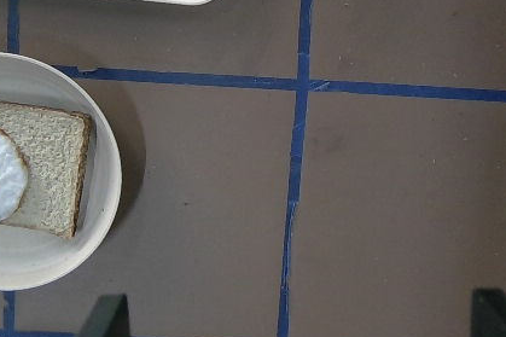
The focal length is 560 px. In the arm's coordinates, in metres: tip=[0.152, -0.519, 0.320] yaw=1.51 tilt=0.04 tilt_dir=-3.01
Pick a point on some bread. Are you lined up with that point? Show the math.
Bread: pixel (50, 137)
Where the gripper would land: (273, 148)
Gap right in the image ~ -0.183 m
Gap up in the image ~ 0.016 m
Image right, in the arm's axes = (cos(yaw), sin(yaw)) = (cos(1.51), sin(1.51)) = (0.061, 0.998)
Image up, in the arm's axes = (-sin(yaw), cos(yaw)) = (-0.998, 0.061)
Move = gap right * image right + gap up * image up = -0.183 * (0.061, 0.998) + 0.016 * (-0.998, 0.061) = (-0.027, -0.182) m
Goal = tip + move = (0.152, -0.519) + (-0.027, -0.182) = (0.125, -0.701) m
Distance to move = sqrt((-0.027)**2 + (-0.182)**2) = 0.184 m
Lined up (within 0.02 m)? 0.184 >= 0.02, so no
